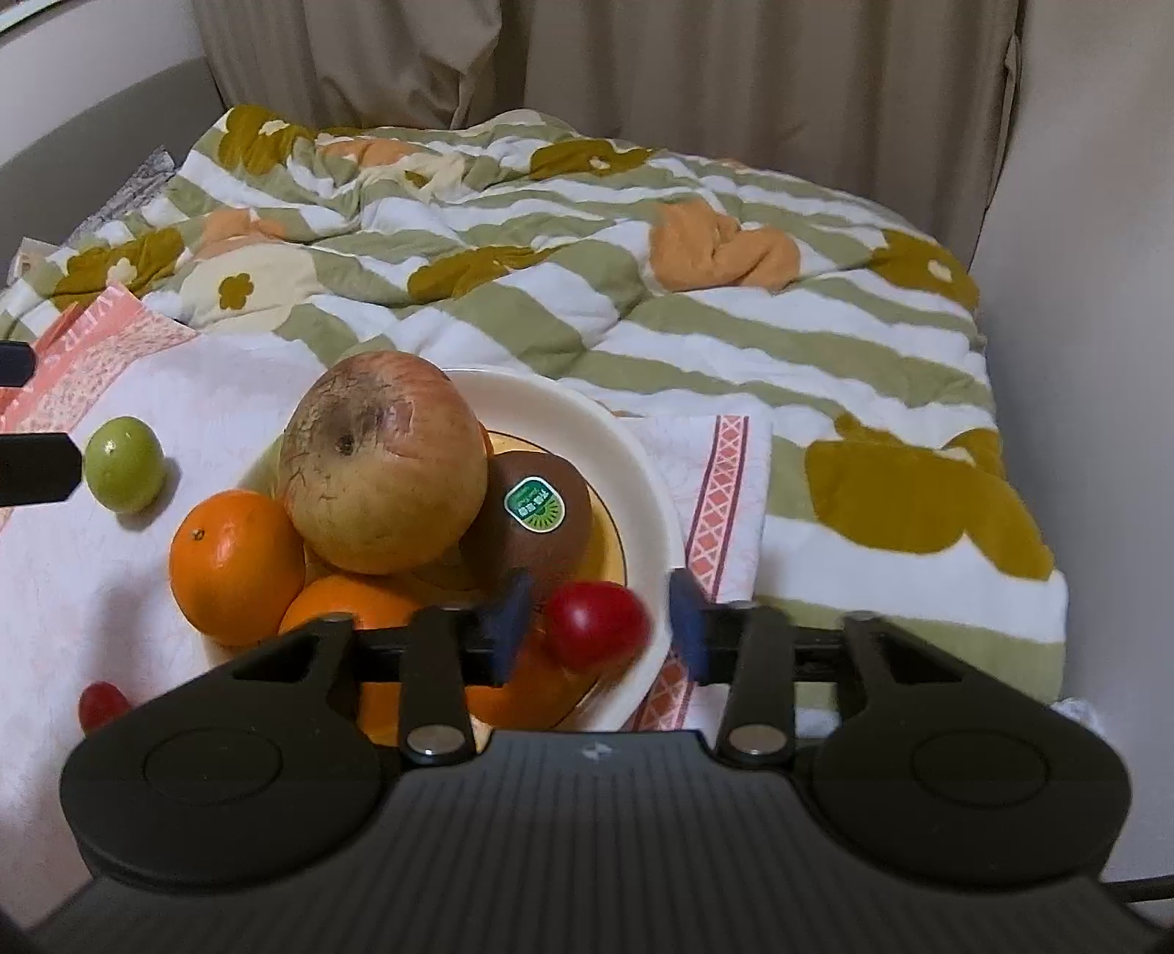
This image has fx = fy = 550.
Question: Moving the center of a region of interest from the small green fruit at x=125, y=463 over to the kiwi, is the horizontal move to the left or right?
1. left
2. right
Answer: 2. right

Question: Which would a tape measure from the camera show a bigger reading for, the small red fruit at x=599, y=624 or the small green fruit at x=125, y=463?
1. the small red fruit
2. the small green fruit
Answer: 2. the small green fruit

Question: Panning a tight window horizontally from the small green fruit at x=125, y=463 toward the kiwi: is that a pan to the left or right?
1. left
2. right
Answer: 2. right

